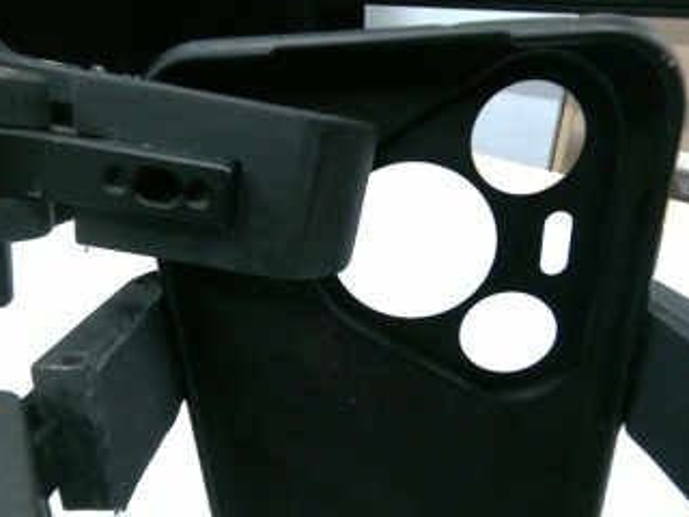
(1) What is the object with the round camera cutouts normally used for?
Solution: Protecting a phone
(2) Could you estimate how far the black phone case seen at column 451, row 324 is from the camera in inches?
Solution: 3.1
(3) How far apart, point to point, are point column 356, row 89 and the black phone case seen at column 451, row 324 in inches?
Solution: 1.6
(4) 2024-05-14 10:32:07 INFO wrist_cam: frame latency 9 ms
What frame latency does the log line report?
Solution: 9 ms
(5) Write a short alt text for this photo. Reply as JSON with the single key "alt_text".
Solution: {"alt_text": "A black phone case with round camera cutouts among dark gripper parts, against a bright white surface."}
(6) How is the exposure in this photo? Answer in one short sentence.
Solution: The white surface is overexposed, while the black objects look dark with little detail.
